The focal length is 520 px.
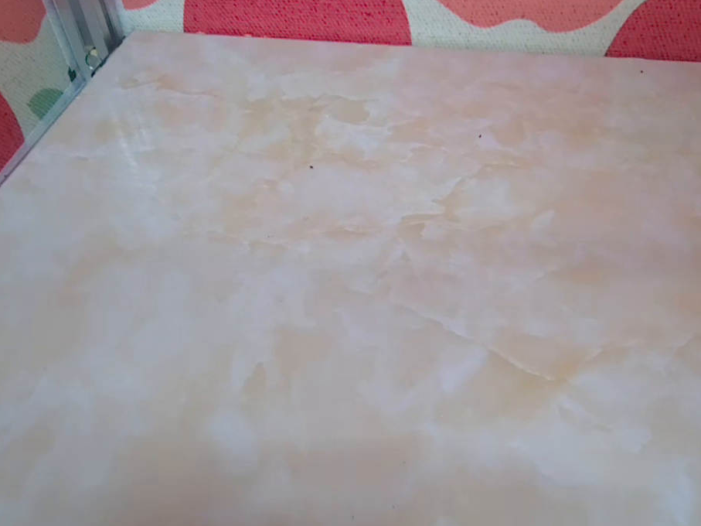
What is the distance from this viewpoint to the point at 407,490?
16.7 centimetres

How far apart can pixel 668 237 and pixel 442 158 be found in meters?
0.119

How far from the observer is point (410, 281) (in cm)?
22.9

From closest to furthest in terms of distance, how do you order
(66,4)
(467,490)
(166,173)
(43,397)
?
(467,490) → (43,397) → (166,173) → (66,4)

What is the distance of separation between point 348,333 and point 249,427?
0.172 ft

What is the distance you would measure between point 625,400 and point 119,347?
0.644 feet

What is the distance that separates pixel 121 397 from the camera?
0.634ft

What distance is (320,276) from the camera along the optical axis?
0.231 m

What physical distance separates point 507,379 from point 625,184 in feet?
0.464

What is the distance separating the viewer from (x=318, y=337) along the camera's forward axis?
20.9cm

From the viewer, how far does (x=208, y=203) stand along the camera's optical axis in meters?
0.266

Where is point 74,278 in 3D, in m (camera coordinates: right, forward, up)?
(-0.121, 0.234, -0.007)

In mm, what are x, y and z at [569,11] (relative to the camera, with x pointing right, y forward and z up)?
(164, 392, 175)

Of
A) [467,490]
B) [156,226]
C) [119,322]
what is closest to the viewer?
[467,490]

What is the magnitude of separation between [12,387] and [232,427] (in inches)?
3.39

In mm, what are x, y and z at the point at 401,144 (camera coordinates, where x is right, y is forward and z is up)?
(29, 298, 62)

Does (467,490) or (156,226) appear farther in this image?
(156,226)

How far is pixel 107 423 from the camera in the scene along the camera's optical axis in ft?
0.612

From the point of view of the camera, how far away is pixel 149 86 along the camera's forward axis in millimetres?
345

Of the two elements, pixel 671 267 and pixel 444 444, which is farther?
pixel 671 267

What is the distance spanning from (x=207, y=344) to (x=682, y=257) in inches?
8.51

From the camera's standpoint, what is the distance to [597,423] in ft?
0.594

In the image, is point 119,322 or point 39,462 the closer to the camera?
point 39,462
